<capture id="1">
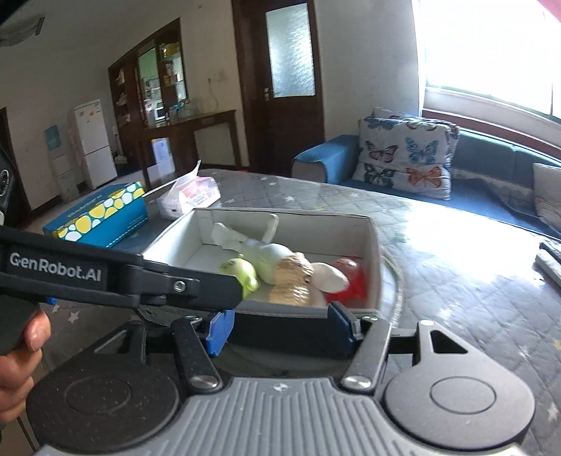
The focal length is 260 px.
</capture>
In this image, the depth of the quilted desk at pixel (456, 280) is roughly 0.31 m.
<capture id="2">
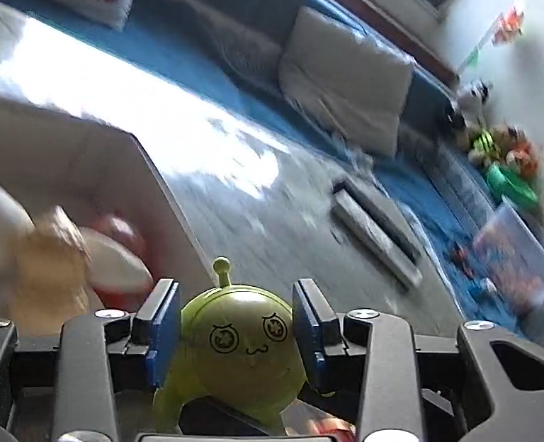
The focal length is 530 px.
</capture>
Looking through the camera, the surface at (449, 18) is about 2.92 m away.
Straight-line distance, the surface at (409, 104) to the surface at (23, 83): 2.15 m.
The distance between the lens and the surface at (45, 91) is 0.46 m.
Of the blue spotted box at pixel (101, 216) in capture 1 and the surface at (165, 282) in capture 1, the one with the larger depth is the blue spotted box at pixel (101, 216) in capture 1.
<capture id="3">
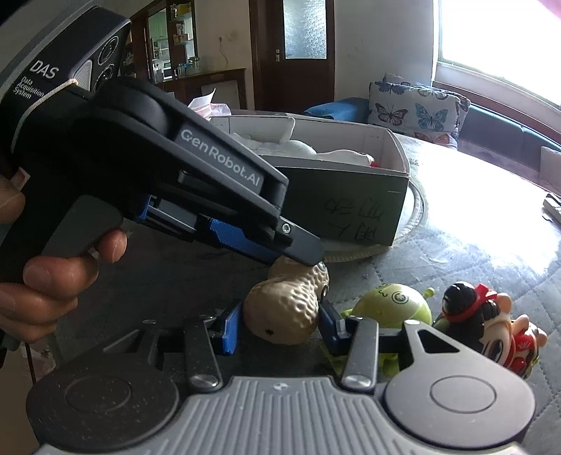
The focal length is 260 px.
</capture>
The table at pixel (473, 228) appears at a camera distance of 0.25 m.
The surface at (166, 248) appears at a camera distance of 0.24 m.
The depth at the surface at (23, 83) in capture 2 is 0.45 m.
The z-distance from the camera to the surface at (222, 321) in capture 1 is 0.11 m.
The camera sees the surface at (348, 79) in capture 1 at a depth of 1.69 m.
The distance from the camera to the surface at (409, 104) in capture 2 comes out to 2.36 m.
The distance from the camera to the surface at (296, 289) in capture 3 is 0.13 m.
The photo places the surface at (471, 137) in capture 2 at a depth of 2.44 m.
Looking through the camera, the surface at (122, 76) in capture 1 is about 3.09 m away.
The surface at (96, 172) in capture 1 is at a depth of 3.27 m.
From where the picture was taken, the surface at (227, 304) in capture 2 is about 0.16 m away.
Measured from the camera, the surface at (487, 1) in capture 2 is 2.69 m away.
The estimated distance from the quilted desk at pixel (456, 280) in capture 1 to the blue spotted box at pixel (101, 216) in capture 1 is 0.63 m.
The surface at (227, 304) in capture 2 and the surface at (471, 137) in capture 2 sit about 2.52 m from each other.
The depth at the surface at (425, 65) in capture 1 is 1.79 m.
